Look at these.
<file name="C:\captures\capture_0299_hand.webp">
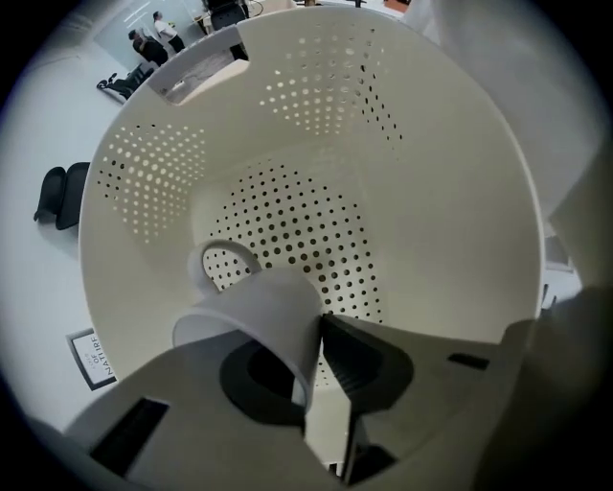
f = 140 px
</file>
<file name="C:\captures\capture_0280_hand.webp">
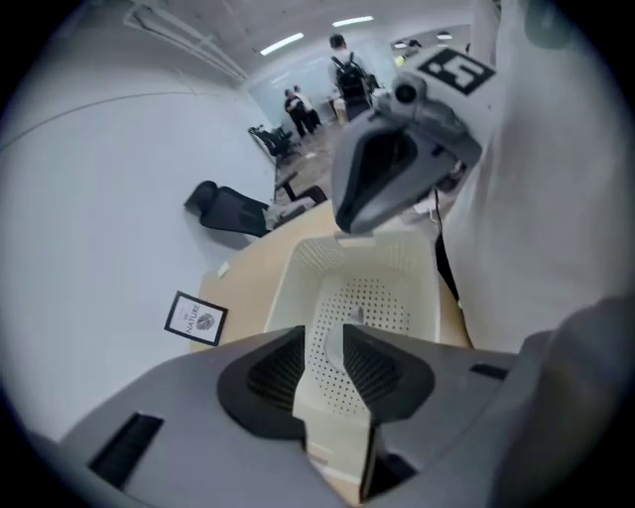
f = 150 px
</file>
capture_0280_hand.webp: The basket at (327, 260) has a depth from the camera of 34.3 centimetres.
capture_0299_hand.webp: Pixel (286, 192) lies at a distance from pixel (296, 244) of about 7.0 centimetres.
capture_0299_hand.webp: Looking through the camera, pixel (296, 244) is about 18.1 centimetres away.
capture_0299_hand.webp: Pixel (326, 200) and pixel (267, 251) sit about 10.1 centimetres from each other.
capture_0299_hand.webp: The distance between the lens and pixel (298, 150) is 18.4 centimetres.
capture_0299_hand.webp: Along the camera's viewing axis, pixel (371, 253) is 17.9 centimetres out.
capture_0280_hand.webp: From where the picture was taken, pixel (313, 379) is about 29.5 centimetres away.
